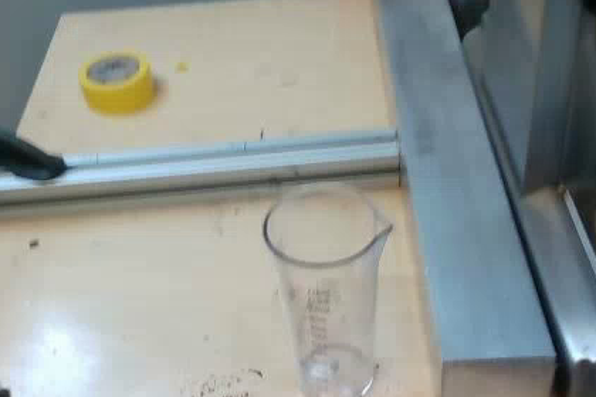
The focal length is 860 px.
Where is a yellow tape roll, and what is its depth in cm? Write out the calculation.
Position in the image: (115, 80)
Edge pixels: (80, 82), (152, 82)
Apparent size = 152 - 80 = 72 px
Actual size: about 5.4 cm
Depth = focal length * actual size / apparent size = 860 * 5.4 / 72 = 64.5 cm
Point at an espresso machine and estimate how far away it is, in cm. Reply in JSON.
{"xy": [589, 47], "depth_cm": 40.9}
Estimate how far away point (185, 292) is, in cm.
51.0
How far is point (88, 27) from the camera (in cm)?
76.0
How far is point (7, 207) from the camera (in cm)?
57.2
